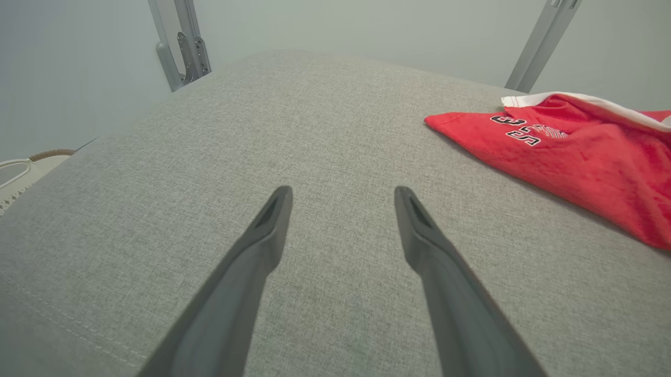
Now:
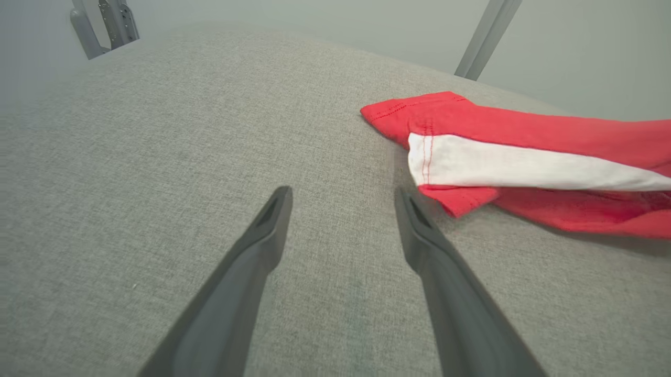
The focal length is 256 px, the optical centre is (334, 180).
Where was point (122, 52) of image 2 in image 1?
[211, 79]
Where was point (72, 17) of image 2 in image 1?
[158, 49]
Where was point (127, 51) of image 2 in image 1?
[215, 78]
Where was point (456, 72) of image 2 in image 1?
[507, 85]
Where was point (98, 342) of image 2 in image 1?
hidden
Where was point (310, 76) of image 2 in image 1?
[369, 95]
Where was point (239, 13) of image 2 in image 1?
[295, 40]
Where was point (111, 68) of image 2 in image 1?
[206, 93]
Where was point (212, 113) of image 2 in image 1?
[291, 130]
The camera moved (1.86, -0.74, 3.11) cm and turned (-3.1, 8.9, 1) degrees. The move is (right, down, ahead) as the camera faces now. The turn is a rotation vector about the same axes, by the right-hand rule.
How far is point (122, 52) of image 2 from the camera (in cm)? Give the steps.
Same point in image 1: (211, 79)
Lens distortion: too large to triangulate
Depth by eye ≈ 27.7 cm
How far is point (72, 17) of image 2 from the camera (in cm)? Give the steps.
Same point in image 1: (158, 49)
Lens distortion: too large to triangulate
Depth by eye ≈ 60.9 cm
